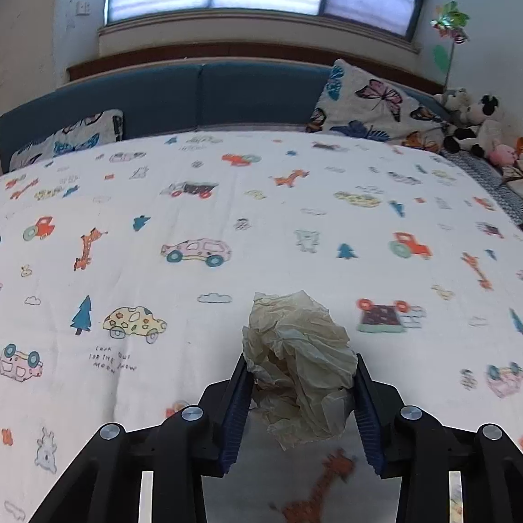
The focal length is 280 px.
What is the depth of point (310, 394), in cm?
9.0
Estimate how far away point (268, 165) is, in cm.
30.1
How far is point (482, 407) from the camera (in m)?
0.15
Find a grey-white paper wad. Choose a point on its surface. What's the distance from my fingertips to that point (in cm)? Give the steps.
Where the fingertips would meet: at (298, 363), depth ≈ 13.1 cm
Grey-white paper wad: at (300, 359), depth ≈ 9.2 cm
Forward = object depth - fingertip depth = 9.2 - 13.1 = -3.9 cm
Right of the fingertips ≈ 0.1 cm
Down from the fingertips ≈ -1.2 cm
Distance = sqrt(forward^2 + right^2 + down^2) = sqrt((-3.9)^2 + 0.1^2 + (-1.2)^2) = 4.1 cm
